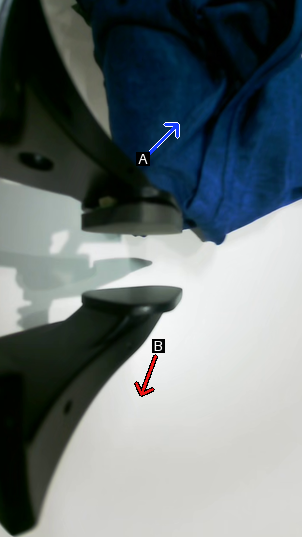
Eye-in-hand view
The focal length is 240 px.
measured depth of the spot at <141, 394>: 17.5 cm
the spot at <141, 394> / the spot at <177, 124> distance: 18.5 cm
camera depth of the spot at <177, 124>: 14.3 cm
